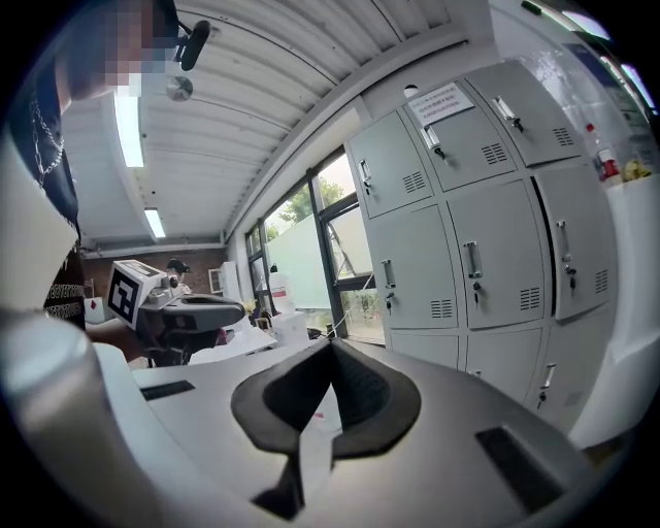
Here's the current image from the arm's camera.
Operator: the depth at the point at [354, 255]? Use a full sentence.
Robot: The point at [354, 255] sits 1.7 meters from the camera.
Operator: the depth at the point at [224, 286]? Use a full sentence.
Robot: The point at [224, 286] sits 3.5 meters from the camera.
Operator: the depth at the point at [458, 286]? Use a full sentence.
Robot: The point at [458, 286] sits 0.4 meters from the camera.
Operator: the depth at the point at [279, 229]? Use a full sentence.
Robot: The point at [279, 229] sits 2.6 meters from the camera.
